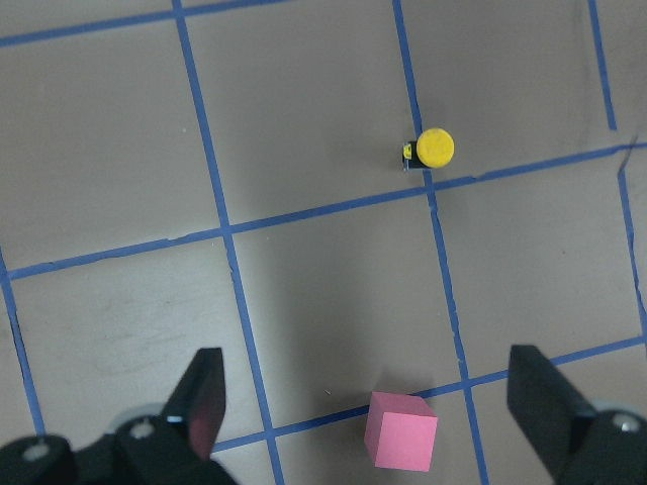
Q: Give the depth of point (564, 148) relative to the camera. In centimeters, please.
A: 56.6 centimetres.
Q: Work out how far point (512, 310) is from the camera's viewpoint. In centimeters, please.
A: 56.4 centimetres.
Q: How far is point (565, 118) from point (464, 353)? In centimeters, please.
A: 30.5 centimetres.
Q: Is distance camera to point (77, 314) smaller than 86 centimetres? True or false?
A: True.
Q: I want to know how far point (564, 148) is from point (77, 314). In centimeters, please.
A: 58.6 centimetres.
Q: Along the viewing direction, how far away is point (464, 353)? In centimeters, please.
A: 55.9 centimetres.
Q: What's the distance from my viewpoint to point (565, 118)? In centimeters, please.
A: 56.5 centimetres.
